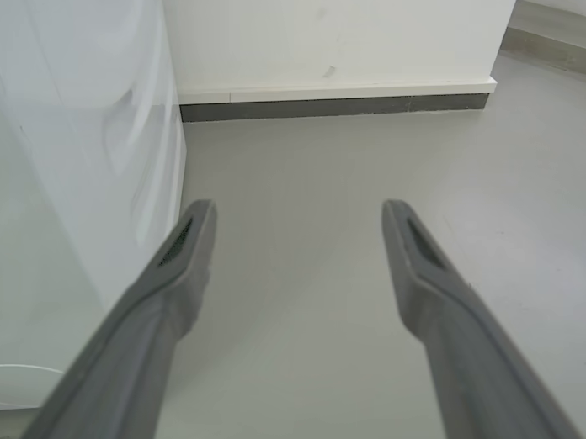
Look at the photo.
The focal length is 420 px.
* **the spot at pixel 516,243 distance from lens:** 26.6 inches
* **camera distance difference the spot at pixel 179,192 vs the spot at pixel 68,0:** 17.5 inches
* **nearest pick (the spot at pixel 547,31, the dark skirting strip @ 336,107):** The dark skirting strip @ 336,107
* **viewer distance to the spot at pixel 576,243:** 26.7 inches
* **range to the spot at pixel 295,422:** 19.1 inches
